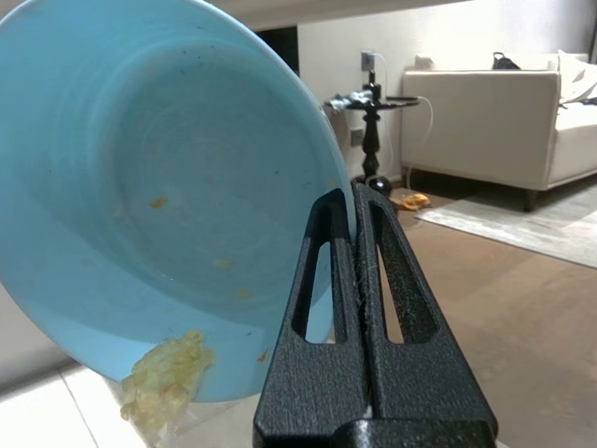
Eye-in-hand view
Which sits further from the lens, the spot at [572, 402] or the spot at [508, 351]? The spot at [508, 351], I'd say.
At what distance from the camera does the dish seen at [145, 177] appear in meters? It's roughly 0.18 m from the lens.
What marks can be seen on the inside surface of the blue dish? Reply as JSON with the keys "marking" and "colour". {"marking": "small scattered food specks", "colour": "orange-brown and yellowish"}
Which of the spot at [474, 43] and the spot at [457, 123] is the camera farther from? The spot at [474, 43] is the farther one.
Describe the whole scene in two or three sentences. In the foreground, a black gripper pinches the edge of a tilted light blue dish, and a pale yellowish clump of food is at the dish's lower edge. Behind it is a living area with a cream sofa, a greyish rug and a brown floor. A dark stand with a turned post and a round tray-like top is near the wall.
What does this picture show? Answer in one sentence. A black two-fingered gripper is holding a light blue bowl or plate by its rim, with bits of food on it, in a room with a sofa in the background.
